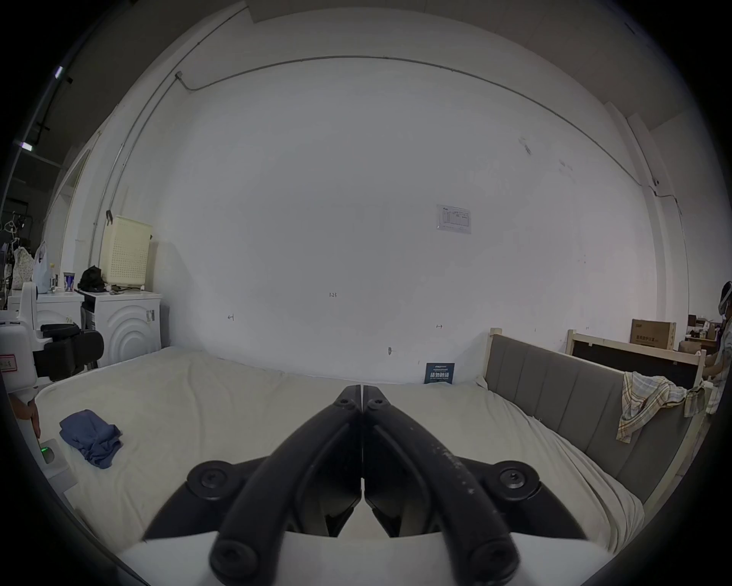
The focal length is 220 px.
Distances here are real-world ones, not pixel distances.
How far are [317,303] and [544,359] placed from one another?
1.12 meters

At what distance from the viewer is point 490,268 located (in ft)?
3.87

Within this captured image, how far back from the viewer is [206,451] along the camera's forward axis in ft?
1.23

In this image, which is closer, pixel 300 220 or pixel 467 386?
pixel 467 386

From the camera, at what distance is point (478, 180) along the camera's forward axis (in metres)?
1.18

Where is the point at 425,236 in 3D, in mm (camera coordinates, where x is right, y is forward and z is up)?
(338, 1179, 327)

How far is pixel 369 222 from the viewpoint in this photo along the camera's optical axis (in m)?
1.18

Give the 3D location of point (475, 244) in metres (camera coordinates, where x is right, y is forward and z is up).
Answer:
(0.662, 1.182, 0.296)

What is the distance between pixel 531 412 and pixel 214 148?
251.4 cm

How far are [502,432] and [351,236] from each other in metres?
1.16

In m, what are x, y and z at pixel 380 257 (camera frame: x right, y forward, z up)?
(0.078, 1.176, 0.198)

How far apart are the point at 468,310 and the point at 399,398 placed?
64.0 centimetres

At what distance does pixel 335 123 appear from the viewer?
117.1 centimetres

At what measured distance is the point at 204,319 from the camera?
1.16 m

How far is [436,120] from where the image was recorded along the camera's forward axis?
3.862 ft

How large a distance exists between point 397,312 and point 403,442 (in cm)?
112.4

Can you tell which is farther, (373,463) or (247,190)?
(247,190)

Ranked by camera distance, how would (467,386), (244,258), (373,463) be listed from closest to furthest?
(373,463), (467,386), (244,258)

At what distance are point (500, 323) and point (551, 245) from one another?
2.478 ft

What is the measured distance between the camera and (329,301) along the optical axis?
116.9 cm

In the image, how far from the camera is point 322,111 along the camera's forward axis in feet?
3.83

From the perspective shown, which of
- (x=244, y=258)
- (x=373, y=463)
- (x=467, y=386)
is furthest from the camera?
(x=244, y=258)
